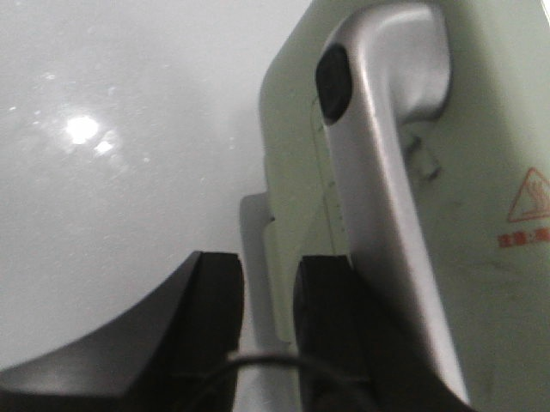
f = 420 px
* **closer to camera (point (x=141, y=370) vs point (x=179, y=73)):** point (x=141, y=370)
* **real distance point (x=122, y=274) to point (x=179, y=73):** 17.8 centimetres
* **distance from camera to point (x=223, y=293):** 9.6 centimetres
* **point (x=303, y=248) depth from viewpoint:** 19.9 centimetres
